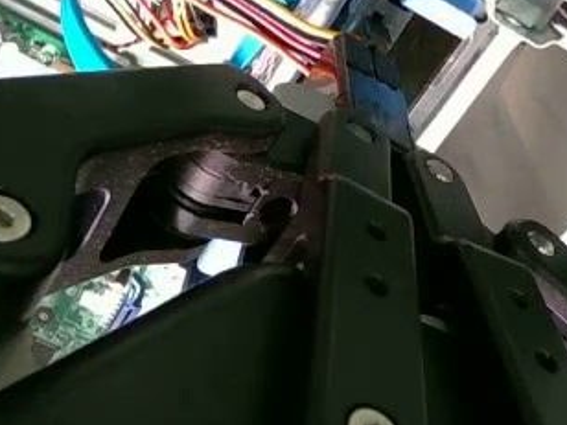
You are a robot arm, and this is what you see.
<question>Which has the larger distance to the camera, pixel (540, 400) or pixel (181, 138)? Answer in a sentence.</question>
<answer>It's pixel (181, 138).</answer>
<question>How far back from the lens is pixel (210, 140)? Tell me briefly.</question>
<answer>10.5 cm or so.</answer>
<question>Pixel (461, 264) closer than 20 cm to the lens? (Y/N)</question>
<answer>Y</answer>
